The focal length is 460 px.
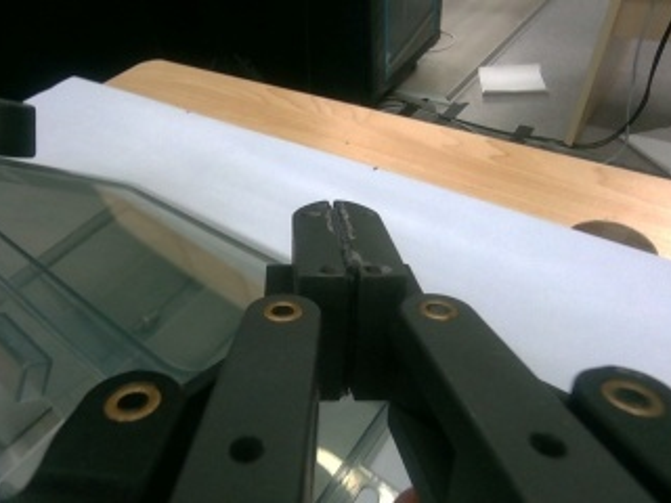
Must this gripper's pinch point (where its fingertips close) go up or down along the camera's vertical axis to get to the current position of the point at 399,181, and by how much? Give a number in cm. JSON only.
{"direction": "up", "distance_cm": 5.5}

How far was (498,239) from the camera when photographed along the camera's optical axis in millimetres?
276

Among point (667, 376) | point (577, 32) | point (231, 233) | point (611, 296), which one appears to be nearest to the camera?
point (667, 376)

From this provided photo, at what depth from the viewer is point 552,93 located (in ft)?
5.797

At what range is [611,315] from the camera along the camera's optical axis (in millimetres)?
234

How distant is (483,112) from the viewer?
172.2 cm

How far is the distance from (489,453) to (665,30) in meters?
1.519

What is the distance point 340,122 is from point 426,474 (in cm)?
38.1

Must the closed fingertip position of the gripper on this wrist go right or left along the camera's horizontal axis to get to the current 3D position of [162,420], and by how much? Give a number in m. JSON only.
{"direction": "left", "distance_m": 0.021}

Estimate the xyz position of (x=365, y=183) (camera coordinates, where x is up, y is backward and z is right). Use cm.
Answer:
(4.8, -32.1, 2.0)

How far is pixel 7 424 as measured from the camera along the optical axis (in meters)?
0.195

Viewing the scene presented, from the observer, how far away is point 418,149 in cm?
38.1

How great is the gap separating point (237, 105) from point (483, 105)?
1498mm

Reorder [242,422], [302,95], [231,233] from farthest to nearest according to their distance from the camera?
[302,95], [231,233], [242,422]

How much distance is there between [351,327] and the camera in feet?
0.290

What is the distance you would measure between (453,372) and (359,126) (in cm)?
37.2

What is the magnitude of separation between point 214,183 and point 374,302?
27.7cm

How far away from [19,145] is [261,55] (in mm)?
1369

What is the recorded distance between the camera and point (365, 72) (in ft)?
5.080

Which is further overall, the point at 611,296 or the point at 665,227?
the point at 665,227

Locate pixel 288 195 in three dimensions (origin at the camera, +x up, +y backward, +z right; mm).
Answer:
(39, -319, -34)

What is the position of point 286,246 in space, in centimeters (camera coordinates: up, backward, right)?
(0.3, -28.5, -3.1)

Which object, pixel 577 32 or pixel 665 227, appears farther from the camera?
pixel 577 32

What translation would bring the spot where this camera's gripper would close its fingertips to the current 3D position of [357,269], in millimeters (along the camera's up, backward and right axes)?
(3, 25, 4)

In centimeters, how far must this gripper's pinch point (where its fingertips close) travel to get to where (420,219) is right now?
18.9

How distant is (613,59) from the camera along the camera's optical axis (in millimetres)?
1441

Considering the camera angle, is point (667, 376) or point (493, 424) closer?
point (493, 424)
